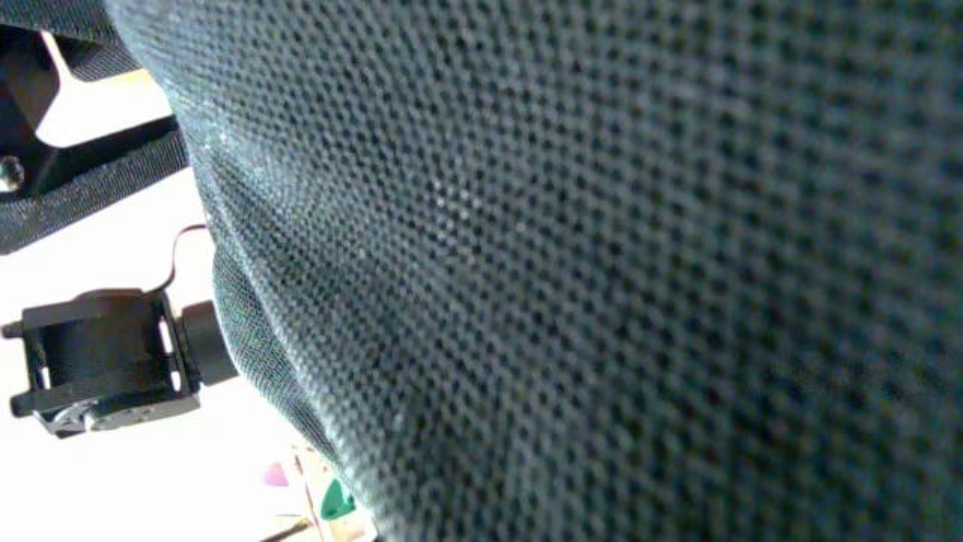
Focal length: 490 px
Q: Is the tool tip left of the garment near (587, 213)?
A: Yep.
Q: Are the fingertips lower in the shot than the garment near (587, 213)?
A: Yep.
